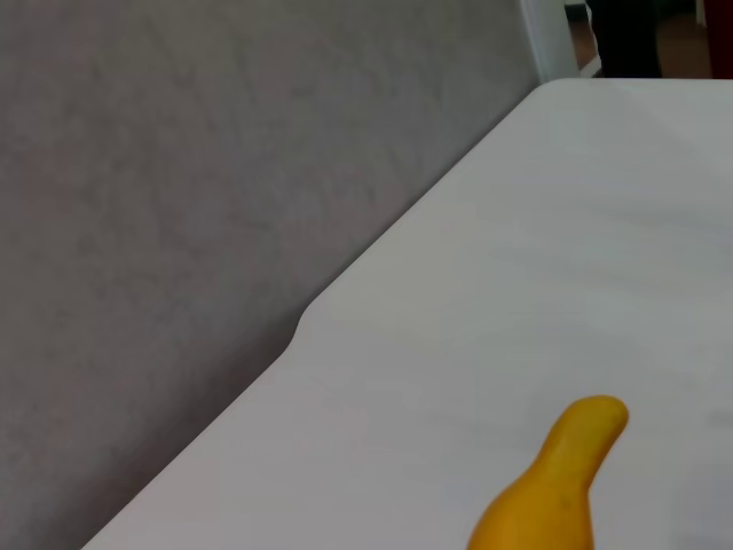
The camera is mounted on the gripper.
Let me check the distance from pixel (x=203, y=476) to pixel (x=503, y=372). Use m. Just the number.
0.22
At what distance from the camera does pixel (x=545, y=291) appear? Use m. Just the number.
0.49
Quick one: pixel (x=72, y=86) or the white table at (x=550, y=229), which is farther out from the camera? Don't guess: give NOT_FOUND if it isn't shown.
white table at (x=550, y=229)
